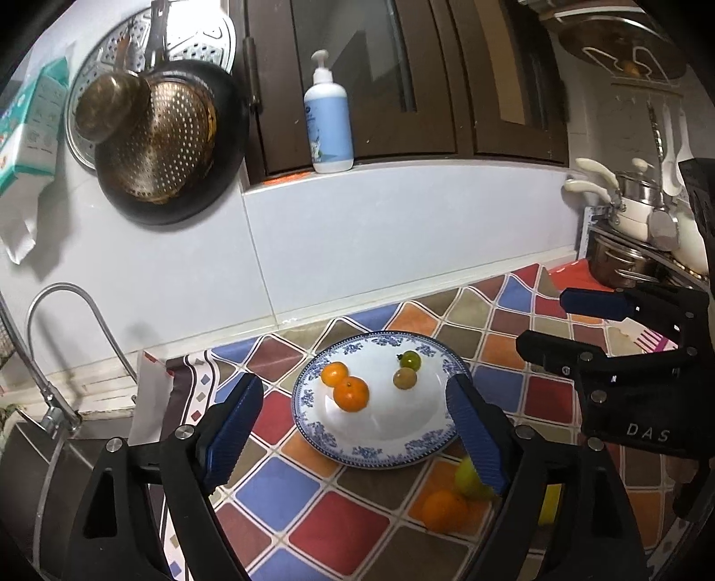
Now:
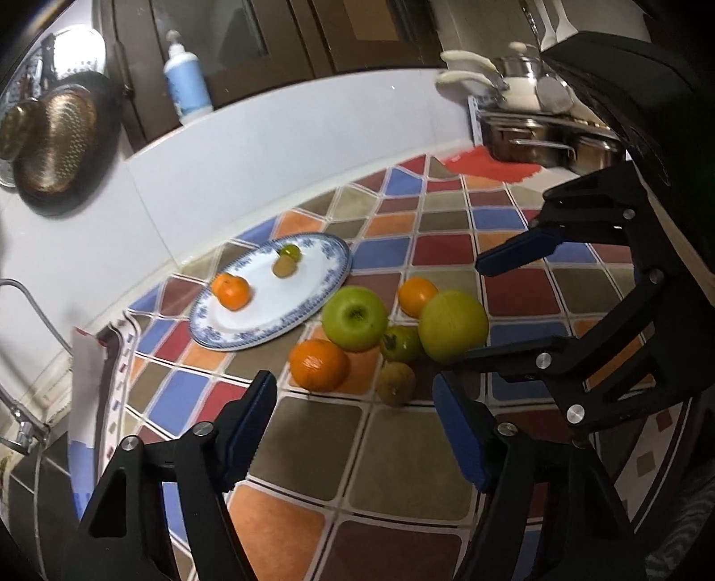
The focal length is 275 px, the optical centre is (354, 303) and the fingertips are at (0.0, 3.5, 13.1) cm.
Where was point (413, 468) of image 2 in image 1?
out of view
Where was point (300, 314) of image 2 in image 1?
[428, 451]
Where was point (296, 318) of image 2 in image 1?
[424, 454]
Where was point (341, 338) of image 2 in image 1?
[463, 486]
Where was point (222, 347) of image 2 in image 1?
[338, 458]
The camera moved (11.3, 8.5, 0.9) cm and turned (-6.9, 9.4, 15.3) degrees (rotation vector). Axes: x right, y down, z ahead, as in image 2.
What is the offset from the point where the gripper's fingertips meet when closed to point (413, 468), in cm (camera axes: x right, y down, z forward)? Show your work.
Match in image 1: out of view, so can't triangulate
Depth ≈ 13.7 cm
Right of the camera ≈ 3.4 cm
Down from the camera ≈ 9.6 cm
From the fingertips = (right, down, depth) − fingertips = (3.4, 9.6, 13.7) − (0.0, 3.5, 13.1) = (3.4, 6.1, 0.6) cm
Between the fingers? no
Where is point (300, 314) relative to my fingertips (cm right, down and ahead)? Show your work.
Match in image 1: (428, 451)
Lens distortion: too large to triangulate
Depth ≈ 25.3 cm
Right of the camera = (x − centre x) × depth / focal length = (300 − 354) × 25.3 / 275 = -5.0 cm
Down from the camera = (y − centre y) × depth / focal length = (314 − 303) × 25.3 / 275 = 1.0 cm
From the fingertips = (right, down, depth) − fingertips = (-5.0, 1.0, 25.3) − (0.0, 3.5, 13.1) = (-5.0, -2.5, 12.2) cm
Between the fingers? no
